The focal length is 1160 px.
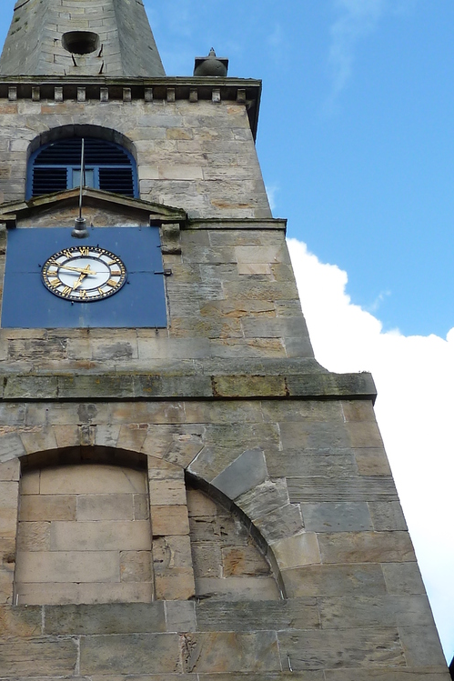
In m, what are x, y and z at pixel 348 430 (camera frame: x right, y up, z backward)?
(1.03, -0.77, -9.90)

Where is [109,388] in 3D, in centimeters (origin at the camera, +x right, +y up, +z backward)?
(-103, -42, -1008)

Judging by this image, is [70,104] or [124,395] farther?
[70,104]

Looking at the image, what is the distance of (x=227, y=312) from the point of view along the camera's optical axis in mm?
11668

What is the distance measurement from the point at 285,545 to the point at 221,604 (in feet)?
2.47

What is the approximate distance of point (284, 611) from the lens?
27.4 feet

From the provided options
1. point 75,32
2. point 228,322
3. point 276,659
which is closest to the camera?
point 276,659

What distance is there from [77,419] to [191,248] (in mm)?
3423

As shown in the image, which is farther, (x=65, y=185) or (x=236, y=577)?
(x=65, y=185)

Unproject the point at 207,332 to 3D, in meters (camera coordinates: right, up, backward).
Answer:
(-0.19, 0.08, -11.36)

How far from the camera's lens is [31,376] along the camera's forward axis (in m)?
10.2

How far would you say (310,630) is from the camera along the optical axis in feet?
27.0

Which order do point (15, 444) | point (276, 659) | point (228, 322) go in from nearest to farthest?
point (276, 659) < point (15, 444) < point (228, 322)

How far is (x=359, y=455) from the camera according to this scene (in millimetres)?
9640

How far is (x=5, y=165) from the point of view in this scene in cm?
1416

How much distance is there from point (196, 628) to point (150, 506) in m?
1.26

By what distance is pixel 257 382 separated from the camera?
10.2 m

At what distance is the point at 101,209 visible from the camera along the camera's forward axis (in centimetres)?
1327

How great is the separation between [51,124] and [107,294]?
4225 millimetres

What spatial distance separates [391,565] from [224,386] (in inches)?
90.8

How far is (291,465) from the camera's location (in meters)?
9.53

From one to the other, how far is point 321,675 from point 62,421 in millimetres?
3207

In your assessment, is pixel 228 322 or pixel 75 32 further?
pixel 75 32
